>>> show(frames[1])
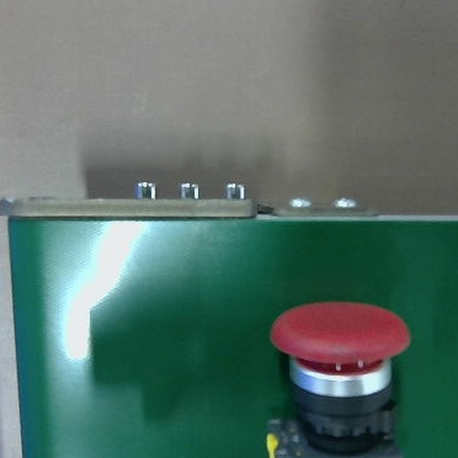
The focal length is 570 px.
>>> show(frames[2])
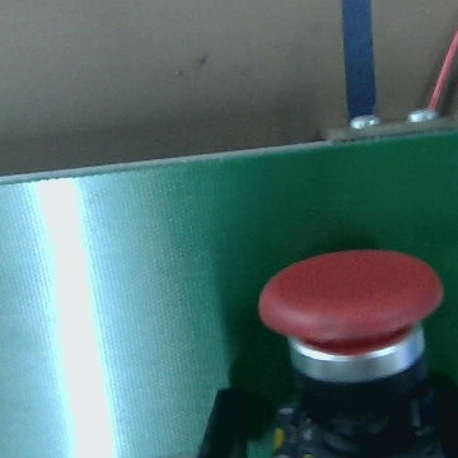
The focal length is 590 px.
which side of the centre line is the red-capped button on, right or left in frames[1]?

Right.

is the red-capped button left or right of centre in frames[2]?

Right.

